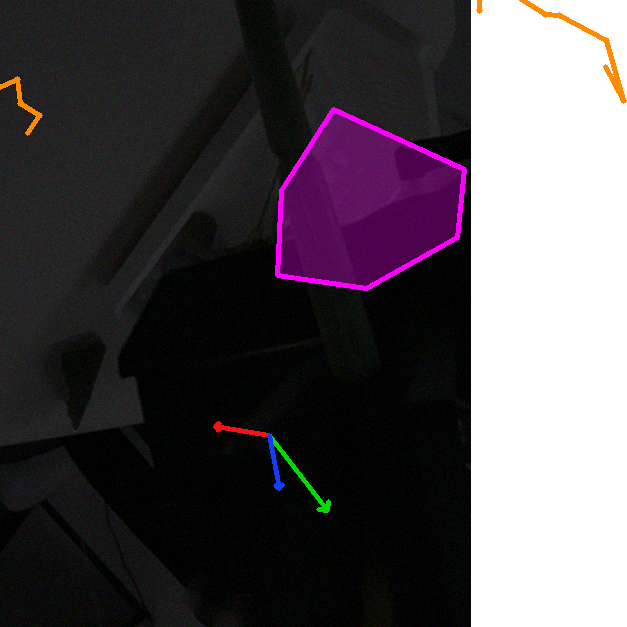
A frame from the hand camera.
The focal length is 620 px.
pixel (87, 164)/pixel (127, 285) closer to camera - Pixel (87, 164)
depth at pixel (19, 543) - 2606 mm
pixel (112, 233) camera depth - 543 mm
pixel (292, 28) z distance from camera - 520 mm
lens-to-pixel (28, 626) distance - 2503 mm
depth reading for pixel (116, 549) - 2484 mm
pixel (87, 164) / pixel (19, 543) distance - 2506 mm
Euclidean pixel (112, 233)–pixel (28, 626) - 2446 mm
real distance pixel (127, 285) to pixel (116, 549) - 2189 mm
